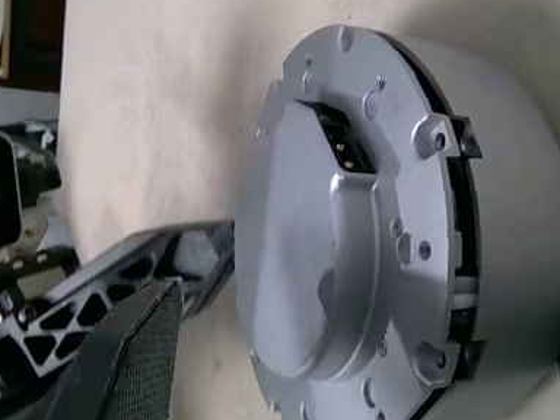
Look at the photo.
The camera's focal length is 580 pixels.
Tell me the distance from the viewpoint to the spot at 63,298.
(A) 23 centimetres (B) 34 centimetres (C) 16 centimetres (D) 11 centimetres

(C) 16 centimetres

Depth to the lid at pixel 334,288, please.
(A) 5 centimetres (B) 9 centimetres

(B) 9 centimetres

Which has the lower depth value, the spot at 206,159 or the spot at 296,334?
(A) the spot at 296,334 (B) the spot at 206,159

(A) the spot at 296,334

